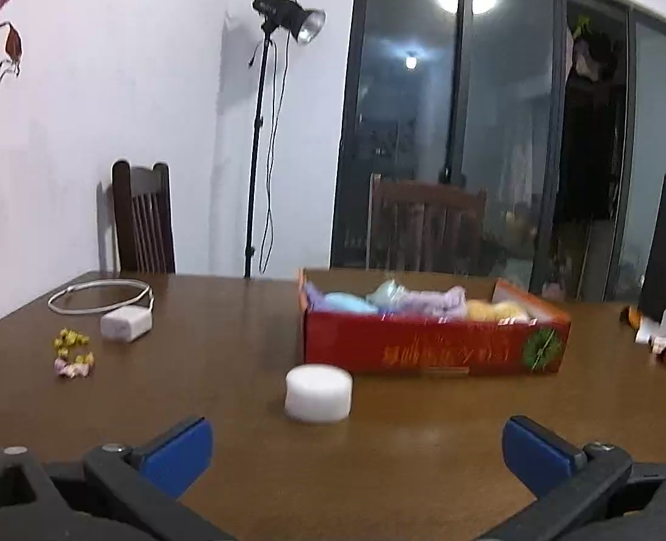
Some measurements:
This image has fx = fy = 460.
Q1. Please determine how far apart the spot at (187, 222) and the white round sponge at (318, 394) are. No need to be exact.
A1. Taking depth into account, the spot at (187, 222) and the white round sponge at (318, 394) are 1.5 m apart.

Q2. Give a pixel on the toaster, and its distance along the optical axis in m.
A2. I can't tell, because I don't see any toaster.

